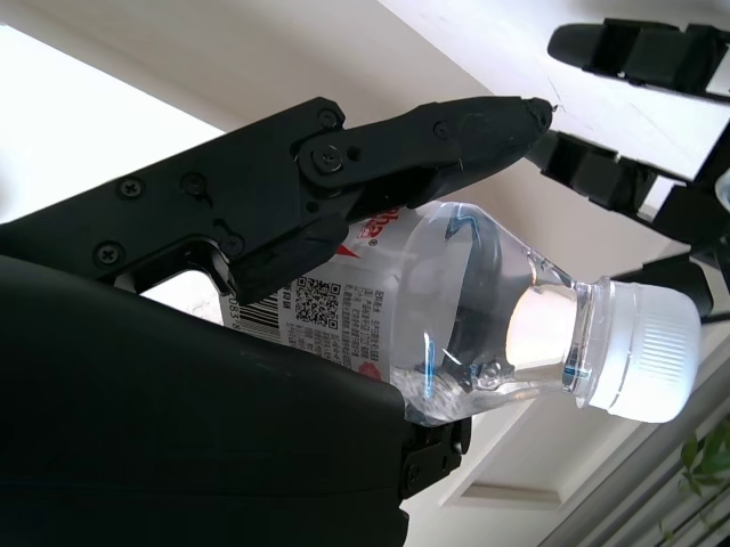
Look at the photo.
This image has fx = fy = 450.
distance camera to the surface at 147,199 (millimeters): 72
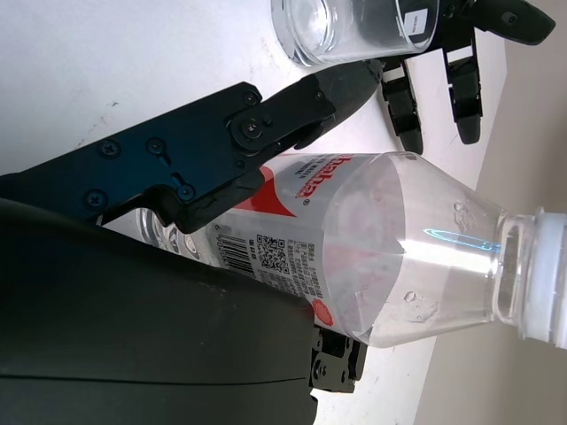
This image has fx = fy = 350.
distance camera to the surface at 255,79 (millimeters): 229
